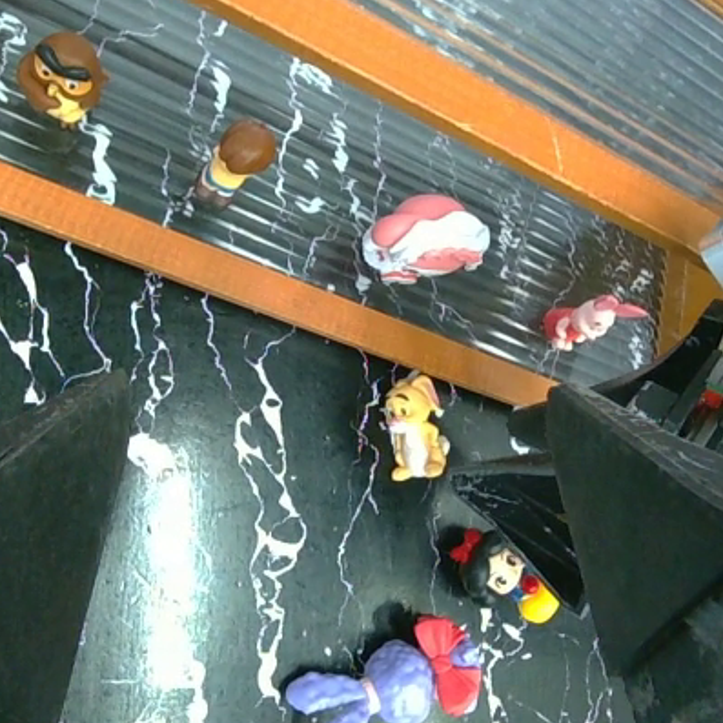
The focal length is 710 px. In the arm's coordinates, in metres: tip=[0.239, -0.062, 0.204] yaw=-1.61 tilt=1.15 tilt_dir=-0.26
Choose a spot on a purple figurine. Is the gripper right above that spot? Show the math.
Purple figurine: pixel (407, 674)
Going straight down, the gripper lands at: (152, 427)
Gap right in the image ≈ 0.118 m
Gap up in the image ≈ -0.109 m
Image right, in the arm's axes = (cos(yaw), sin(yaw)) = (cos(-1.61), sin(-1.61)) = (-0.039, -0.999)
Image up, in the arm's axes = (-sin(yaw), cos(yaw)) = (0.999, -0.039)
Move = gap right * image right + gap up * image up = 0.118 * (-0.039, -0.999) + (-0.109) * (0.999, -0.039) = (-0.113, -0.114) m
Target = tip + move = (0.239, -0.062) + (-0.113, -0.114) = (0.126, -0.176) m
Length of the move = sqrt((-0.113)^2 + (-0.114)^2) = 0.161 m
Lined up (within 0.02 m)? 0.161 >= 0.02, so no
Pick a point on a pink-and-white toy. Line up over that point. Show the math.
Pink-and-white toy: pixel (569, 326)
Going straight down, the gripper lands at: (152, 427)
Gap right in the image ≈ 0.214 m
Gap up in the image ≈ 0.060 m
Image right, in the arm's axes = (cos(yaw), sin(yaw)) = (cos(-1.61), sin(-1.61)) = (-0.039, -0.999)
Image up, in the arm's axes = (-sin(yaw), cos(yaw)) = (0.999, -0.039)
Move = gap right * image right + gap up * image up = 0.214 * (-0.039, -0.999) + 0.060 * (0.999, -0.039) = (0.052, -0.216) m
Target = tip + move = (0.239, -0.062) + (0.052, -0.216) = (0.291, -0.278) m
Length of the move = sqrt(0.052^2 + (-0.216)^2) = 0.222 m
Lined up already (within 0.02 m)? 0.222 >= 0.02, so no
